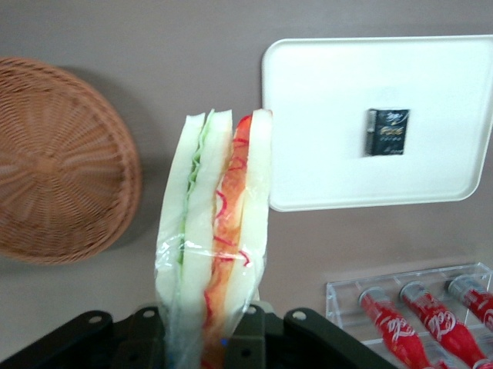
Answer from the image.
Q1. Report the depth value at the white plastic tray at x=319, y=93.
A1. 457 mm

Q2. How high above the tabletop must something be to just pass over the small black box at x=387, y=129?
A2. 29 mm

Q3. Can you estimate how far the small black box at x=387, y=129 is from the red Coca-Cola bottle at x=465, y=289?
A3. 352 mm

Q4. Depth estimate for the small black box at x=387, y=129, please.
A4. 456 mm

